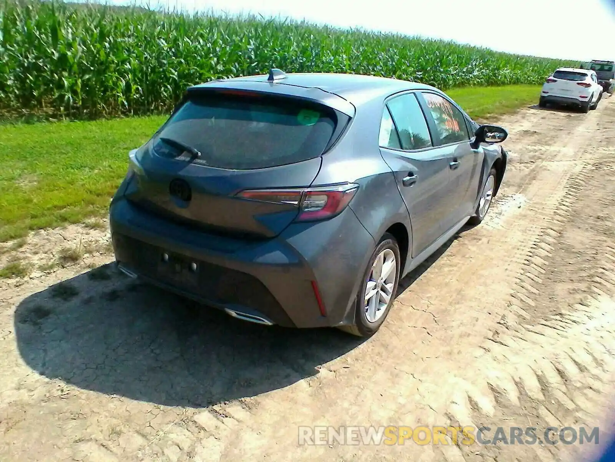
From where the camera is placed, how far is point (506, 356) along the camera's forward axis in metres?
3.52

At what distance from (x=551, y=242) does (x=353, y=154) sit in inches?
133

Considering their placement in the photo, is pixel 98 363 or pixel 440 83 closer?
pixel 98 363

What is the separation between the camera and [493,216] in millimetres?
6348

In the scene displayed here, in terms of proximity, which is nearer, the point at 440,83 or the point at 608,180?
the point at 608,180

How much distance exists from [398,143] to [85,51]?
8200 mm

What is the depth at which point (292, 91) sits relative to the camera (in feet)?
11.1

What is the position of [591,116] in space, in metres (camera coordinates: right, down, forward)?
(10.20, -4.11, 18.31)

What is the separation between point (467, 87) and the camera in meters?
25.4

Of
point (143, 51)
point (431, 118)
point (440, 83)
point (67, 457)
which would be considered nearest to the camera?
point (67, 457)

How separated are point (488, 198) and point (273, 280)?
4.15 meters

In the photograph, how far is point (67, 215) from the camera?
16.5ft

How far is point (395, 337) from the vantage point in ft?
12.1

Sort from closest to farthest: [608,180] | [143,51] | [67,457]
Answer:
[67,457], [608,180], [143,51]

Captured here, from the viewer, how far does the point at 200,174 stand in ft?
9.93

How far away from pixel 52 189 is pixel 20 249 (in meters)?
1.43

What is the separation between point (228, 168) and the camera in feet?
9.86

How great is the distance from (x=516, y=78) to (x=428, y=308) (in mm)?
32929

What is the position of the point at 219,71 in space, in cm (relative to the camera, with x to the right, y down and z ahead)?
(-203, -367, 1176)

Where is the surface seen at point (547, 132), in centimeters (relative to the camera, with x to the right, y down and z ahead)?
(624, -256, 1327)

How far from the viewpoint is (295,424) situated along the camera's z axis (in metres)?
2.78

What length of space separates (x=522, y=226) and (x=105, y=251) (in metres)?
4.58

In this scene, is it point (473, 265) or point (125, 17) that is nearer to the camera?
point (473, 265)
